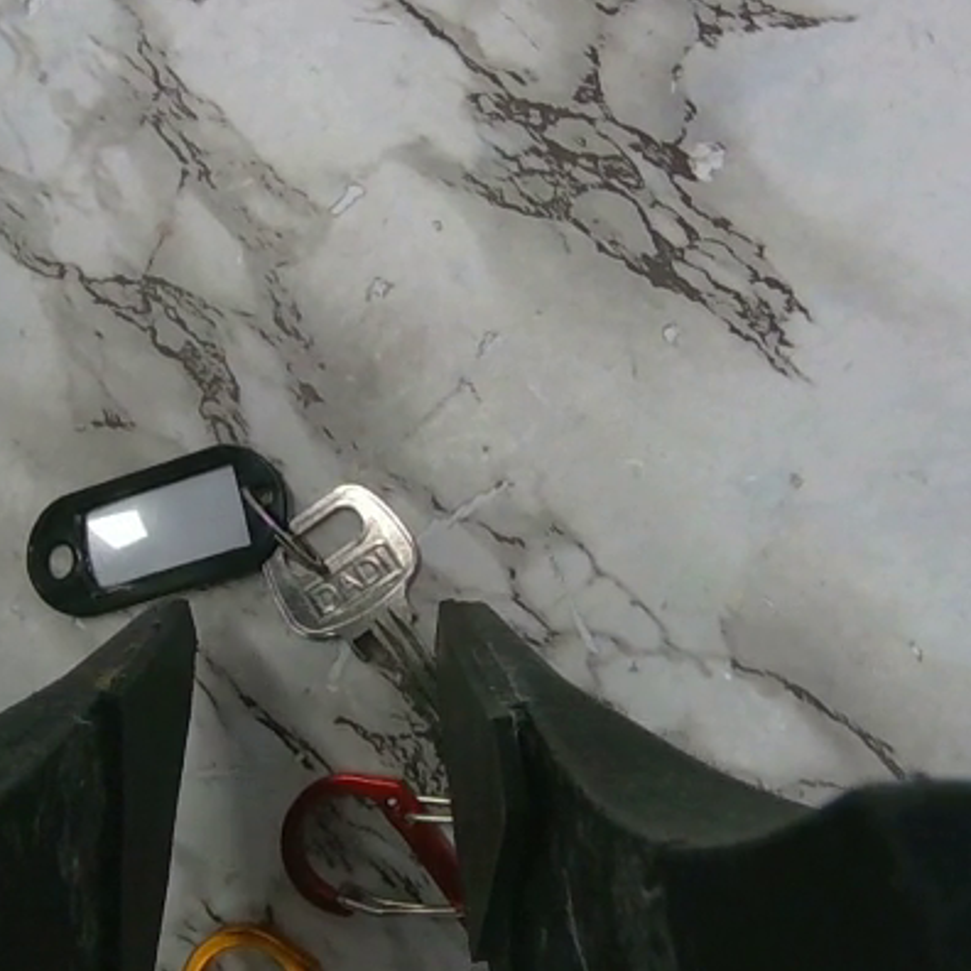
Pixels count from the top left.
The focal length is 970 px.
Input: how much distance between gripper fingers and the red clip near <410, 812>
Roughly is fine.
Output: 4 cm
